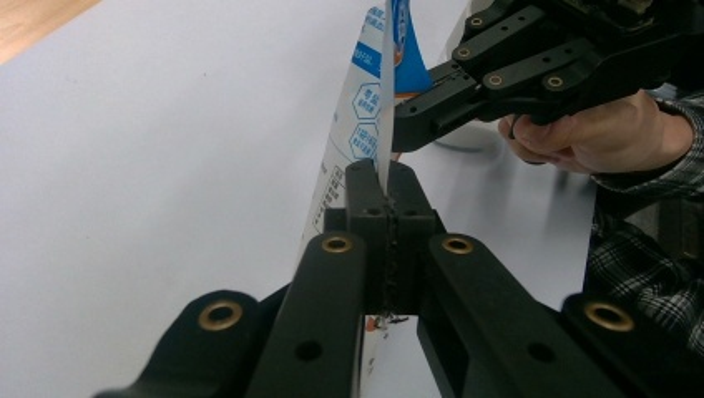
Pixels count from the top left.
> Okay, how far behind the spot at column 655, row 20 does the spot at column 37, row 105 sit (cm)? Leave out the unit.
14.2
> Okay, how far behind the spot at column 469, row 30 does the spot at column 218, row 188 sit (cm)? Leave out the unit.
11.0
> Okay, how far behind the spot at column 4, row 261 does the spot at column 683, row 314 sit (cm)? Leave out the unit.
9.5
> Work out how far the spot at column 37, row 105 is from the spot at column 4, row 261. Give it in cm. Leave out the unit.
12.8
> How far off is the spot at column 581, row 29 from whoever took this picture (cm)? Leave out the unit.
15.0
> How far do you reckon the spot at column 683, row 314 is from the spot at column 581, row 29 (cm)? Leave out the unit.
31.7
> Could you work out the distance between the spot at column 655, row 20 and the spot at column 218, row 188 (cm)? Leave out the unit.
26.5
